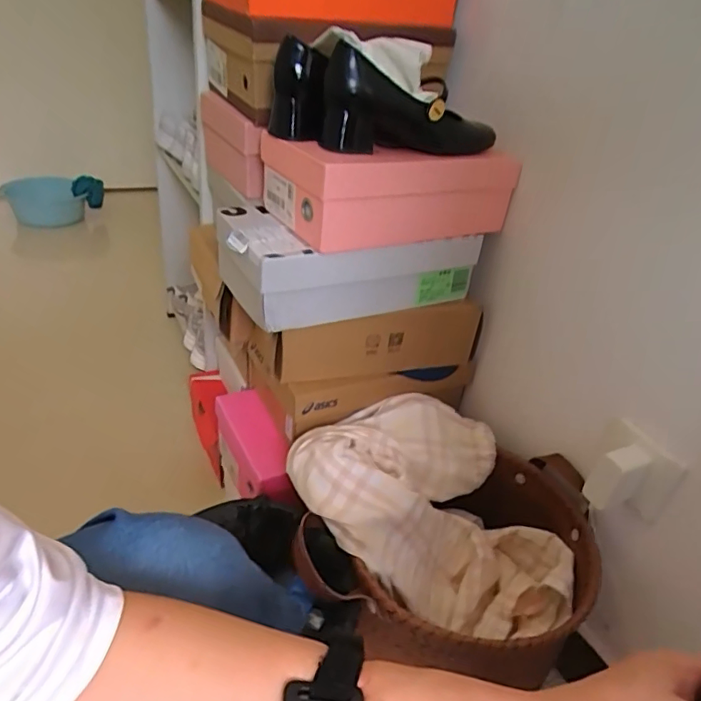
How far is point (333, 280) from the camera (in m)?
0.65
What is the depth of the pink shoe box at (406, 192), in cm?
67.0
